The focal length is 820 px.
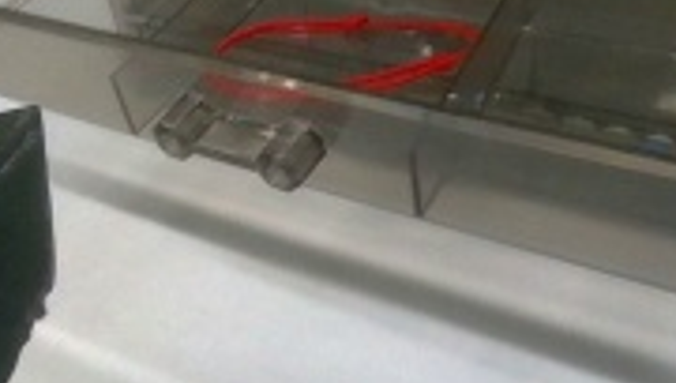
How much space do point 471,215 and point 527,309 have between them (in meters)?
0.081

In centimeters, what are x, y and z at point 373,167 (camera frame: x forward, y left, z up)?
(15.5, -0.7, 0.5)

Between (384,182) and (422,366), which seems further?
(422,366)

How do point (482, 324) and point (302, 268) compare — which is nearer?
point (482, 324)

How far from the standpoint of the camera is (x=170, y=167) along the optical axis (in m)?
0.282

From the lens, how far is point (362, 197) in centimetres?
16.2

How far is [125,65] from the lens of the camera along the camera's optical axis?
17.0 cm

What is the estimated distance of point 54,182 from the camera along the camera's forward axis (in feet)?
0.930

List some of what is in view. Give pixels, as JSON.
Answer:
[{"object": "small clear handle", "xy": [245, 148]}, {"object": "red rubber band", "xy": [347, 50]}]

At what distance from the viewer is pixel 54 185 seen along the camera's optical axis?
282 mm

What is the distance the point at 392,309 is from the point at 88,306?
3.50 inches

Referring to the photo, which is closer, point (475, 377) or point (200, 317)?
point (475, 377)

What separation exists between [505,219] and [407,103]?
27 millimetres

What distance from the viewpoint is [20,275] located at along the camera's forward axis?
0.270 feet

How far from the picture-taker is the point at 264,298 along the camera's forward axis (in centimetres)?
23.6

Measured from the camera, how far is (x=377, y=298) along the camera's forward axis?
0.232 meters

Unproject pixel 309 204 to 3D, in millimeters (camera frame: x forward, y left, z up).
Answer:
(261, 9, -4)

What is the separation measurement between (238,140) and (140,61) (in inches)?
1.14
